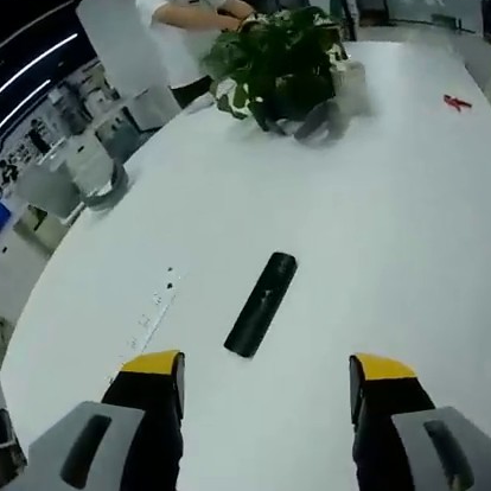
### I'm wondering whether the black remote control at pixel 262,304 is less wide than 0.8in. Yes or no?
No

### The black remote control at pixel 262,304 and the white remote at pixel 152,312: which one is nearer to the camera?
The black remote control

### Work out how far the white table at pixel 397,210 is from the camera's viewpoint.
35cm

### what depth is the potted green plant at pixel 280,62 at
46cm

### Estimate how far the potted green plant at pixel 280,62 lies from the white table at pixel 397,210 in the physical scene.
39cm

